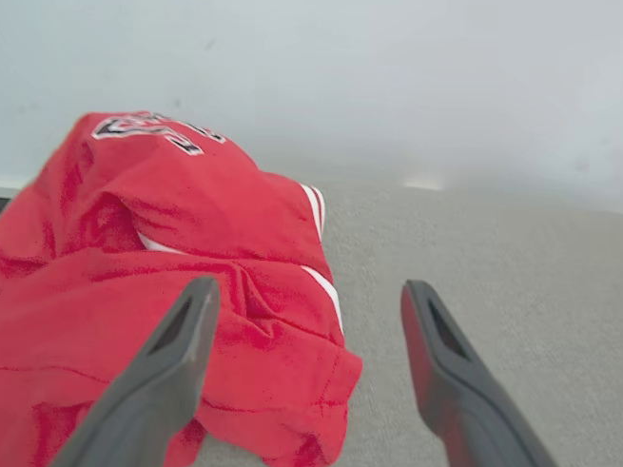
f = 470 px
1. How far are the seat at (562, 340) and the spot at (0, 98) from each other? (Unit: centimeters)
67.8
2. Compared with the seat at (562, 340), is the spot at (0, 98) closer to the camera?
No.
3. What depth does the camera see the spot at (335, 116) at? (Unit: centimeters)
63.4
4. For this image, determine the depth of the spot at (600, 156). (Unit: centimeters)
71.5
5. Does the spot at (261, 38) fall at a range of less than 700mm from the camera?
Yes.
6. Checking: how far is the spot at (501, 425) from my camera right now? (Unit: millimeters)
68
